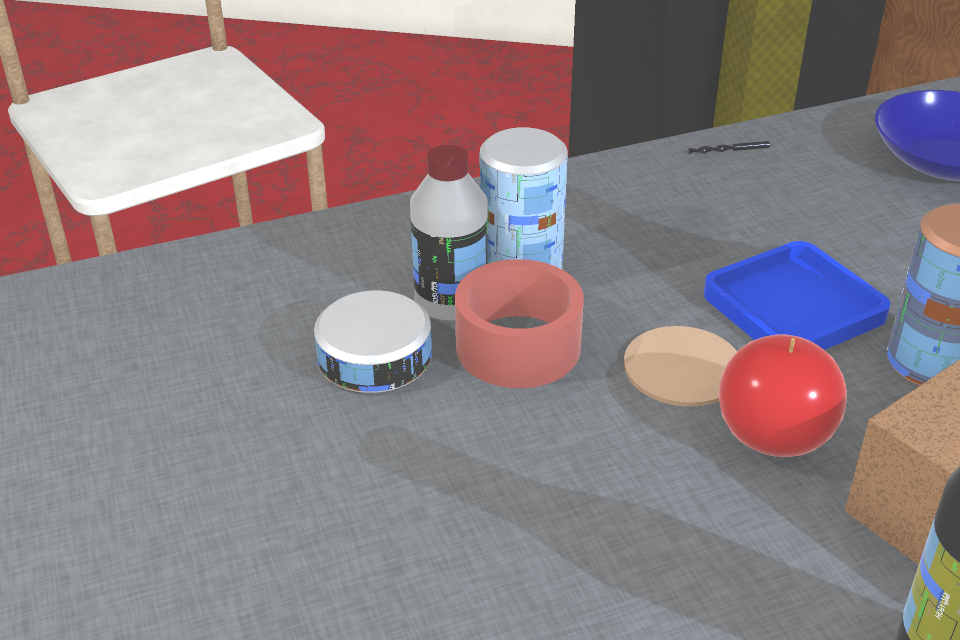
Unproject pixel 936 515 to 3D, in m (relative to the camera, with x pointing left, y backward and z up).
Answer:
(-0.232, -0.614, -0.099)

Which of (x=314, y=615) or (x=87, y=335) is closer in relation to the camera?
(x=314, y=615)

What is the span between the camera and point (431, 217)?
883mm

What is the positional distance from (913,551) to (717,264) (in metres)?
0.32

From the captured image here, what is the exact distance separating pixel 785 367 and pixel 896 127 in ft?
1.53

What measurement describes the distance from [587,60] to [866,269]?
1734 millimetres

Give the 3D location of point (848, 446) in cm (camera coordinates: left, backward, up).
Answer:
(-25.2, -82.4, -8.6)

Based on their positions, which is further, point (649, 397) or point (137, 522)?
point (649, 397)

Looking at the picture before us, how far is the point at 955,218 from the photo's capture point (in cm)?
82.5

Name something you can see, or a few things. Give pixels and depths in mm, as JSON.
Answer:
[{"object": "can", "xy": [524, 195], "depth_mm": 892}]

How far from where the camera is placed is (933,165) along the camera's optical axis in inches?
41.59

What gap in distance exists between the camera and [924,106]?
115.5cm

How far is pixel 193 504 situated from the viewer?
0.79m

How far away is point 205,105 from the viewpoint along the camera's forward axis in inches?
83.49

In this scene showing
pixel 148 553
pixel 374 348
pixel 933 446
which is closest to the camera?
pixel 933 446

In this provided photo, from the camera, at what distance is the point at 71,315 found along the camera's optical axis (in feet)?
3.10

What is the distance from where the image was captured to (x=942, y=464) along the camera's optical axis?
2.282ft

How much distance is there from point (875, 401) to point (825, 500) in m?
0.11
